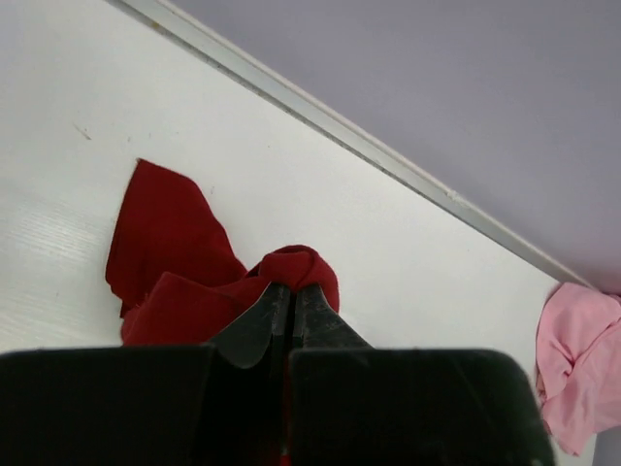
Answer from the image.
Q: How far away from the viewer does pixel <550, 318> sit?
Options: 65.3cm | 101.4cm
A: 65.3cm
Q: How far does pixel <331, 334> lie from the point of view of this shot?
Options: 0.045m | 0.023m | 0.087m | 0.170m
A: 0.087m
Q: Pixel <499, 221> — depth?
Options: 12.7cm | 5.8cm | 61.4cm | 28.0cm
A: 61.4cm
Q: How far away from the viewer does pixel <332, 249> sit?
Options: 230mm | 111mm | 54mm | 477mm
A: 477mm
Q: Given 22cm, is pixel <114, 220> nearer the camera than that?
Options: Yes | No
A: No
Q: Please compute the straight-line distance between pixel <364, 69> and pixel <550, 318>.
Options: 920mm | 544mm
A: 544mm
